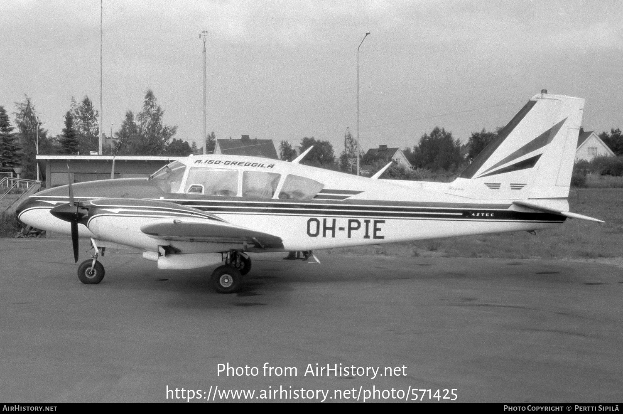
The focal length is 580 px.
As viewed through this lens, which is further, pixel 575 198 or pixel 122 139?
pixel 122 139

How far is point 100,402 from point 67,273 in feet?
23.5

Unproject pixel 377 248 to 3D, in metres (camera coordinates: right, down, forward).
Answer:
(1.90, 1.19, 16.58)

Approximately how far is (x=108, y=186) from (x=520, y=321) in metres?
7.18

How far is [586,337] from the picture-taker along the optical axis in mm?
7051

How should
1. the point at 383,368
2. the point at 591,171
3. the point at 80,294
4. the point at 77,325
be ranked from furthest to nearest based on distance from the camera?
the point at 591,171, the point at 80,294, the point at 77,325, the point at 383,368

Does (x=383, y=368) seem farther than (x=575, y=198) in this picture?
No

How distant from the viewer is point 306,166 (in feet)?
35.7

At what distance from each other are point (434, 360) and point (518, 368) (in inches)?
32.6

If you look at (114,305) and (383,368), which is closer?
(383,368)

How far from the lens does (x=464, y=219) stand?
10828mm

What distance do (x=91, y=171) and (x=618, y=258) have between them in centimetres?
2299

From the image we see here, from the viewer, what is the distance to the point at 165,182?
1032 centimetres

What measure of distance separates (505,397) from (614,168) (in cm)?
4816

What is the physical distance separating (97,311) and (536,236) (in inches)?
582

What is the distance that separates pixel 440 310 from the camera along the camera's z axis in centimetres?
848

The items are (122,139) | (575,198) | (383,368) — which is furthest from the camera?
(122,139)

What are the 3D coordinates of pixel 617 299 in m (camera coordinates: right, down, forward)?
(4.97, 1.51, 9.36)

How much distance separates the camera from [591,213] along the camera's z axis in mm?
24500

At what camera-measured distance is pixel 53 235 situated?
66.4 ft

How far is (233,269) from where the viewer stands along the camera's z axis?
9758mm

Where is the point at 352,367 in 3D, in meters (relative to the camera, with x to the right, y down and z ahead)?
(0.41, 1.61, 5.80)

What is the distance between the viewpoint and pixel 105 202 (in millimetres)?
9562
